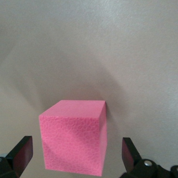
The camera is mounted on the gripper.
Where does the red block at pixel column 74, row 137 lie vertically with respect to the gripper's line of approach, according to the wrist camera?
Up 17 mm

